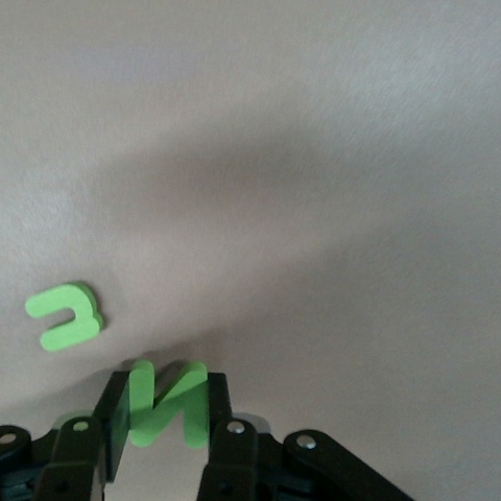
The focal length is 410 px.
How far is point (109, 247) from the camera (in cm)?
15.9
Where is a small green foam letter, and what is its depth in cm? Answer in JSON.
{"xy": [75, 296], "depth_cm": 15.4}
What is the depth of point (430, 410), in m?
0.17
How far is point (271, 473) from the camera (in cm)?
10.6
